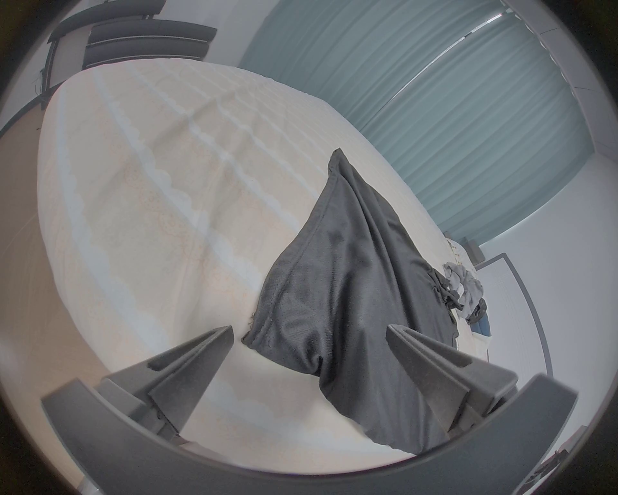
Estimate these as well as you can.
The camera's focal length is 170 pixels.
Is the spot at (232, 358) nearer the camera than the spot at (380, 145) is? True or false?

True.

What's the straight distance from the spot at (380, 145) over to the spot at (261, 265) in cm?

163.1 centimeters.

Estimate the camera's range to the spot at (243, 156). (in cm)

17.5 centimeters.

